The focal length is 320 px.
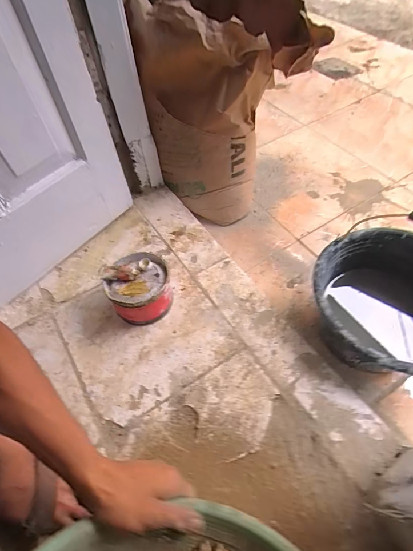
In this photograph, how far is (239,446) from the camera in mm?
528

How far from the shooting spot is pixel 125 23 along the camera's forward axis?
24.07 inches

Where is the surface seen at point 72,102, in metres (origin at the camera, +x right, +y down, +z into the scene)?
(-0.249, -0.319, 0.584)

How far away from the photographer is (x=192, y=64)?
67.6 cm

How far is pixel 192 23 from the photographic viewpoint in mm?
608

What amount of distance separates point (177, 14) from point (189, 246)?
0.461 meters

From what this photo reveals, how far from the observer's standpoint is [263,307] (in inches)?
26.58

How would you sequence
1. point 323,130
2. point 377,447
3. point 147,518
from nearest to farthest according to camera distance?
1. point 147,518
2. point 377,447
3. point 323,130

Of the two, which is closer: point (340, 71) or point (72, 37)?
point (72, 37)

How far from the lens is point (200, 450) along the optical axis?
20.73 inches

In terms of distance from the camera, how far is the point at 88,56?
1.963ft

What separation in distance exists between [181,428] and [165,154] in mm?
642

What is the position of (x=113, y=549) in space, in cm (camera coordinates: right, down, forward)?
(-10.7, 31.5, 36.0)

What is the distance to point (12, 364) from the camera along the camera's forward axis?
35.6 cm

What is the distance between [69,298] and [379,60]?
1.594 m

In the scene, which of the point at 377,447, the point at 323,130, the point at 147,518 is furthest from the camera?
the point at 323,130

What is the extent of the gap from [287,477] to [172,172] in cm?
72.7

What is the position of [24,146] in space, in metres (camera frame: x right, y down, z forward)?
(-0.325, -0.229, 0.560)

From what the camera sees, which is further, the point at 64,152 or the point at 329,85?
the point at 329,85

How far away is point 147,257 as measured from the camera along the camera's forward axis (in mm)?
648

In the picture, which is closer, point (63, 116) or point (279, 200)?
point (63, 116)

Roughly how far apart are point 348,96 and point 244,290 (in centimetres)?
100.2

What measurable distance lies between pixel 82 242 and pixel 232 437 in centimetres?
54.7
